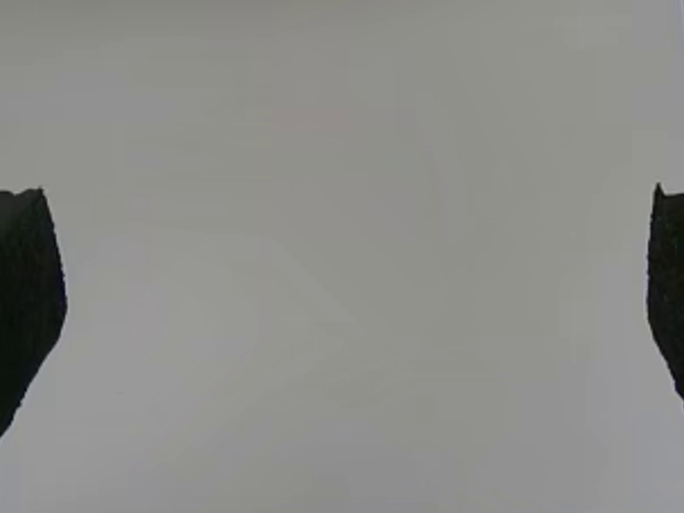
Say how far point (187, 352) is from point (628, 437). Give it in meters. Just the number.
0.164

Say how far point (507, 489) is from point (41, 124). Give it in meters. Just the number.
0.219

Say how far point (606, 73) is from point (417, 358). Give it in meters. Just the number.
0.129

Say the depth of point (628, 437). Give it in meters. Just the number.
0.324

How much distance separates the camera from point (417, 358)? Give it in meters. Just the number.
0.329

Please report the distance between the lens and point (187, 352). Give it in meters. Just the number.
0.334

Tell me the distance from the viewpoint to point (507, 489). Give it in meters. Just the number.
0.327

